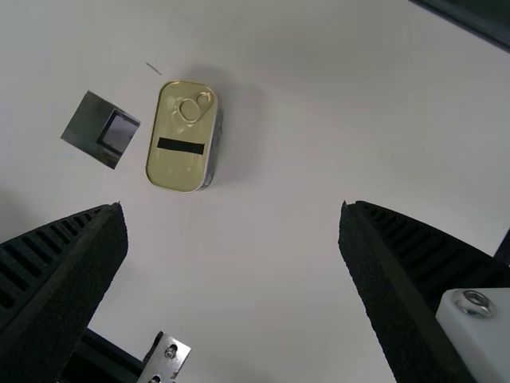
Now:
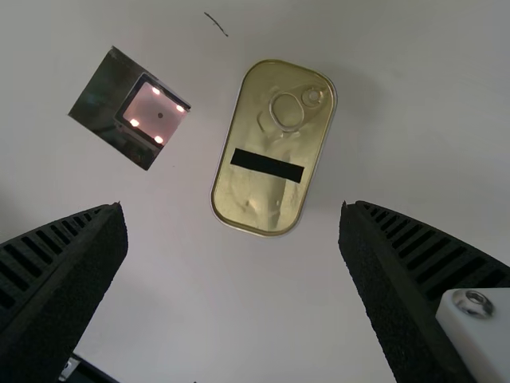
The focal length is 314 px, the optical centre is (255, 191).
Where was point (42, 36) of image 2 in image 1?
[45, 91]
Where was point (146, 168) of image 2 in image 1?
[113, 168]
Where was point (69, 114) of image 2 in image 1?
[61, 137]
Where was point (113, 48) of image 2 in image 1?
[88, 91]
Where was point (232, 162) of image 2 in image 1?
[158, 146]
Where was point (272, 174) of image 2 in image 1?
[183, 151]
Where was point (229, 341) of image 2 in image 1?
[181, 294]
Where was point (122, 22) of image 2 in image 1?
[94, 76]
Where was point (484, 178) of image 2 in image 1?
[352, 146]
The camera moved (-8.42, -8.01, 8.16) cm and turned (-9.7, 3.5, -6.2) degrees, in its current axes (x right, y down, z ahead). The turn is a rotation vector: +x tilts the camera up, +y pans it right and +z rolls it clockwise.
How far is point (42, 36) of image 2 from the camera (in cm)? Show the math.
Match in image 1: (45, 91)
Lens distortion: small
With the camera's turn undone = (45, 91) rotated by (9.7, -3.5, 6.2) degrees = (14, -5)
Disparity in y = -5 - 36 = -41 px
Pixels from centre = -5 - 191 = -196 px
Depth = (focal length * move down - pixels from centre * move ahead) / disparity = (314 * (-8.01) - (-196) * 8.16) / (-41) = (-2515.14 - (-1599.36)) / (-41) = -915.78 / (-41) = 22.3 cm
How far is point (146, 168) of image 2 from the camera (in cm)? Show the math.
Match in image 1: (113, 168)
Lens distortion: small
With the camera's turn undone = (113, 168) rotated by (9.7, -3.5, 6.2) degrees = (91, 94)
Disparity in y = 94 - 168 = -74 px
Pixels from centre = 94 - 191 = -97 px
Depth = (focal length * move down - pixels from centre * move ahead) / disparity = (314 * (-8.01) - (-97) * 8.16) / (-74) = (-2515.14 - (-791.52)) / (-74) = -1723.62 / (-74) = 23.3 cm
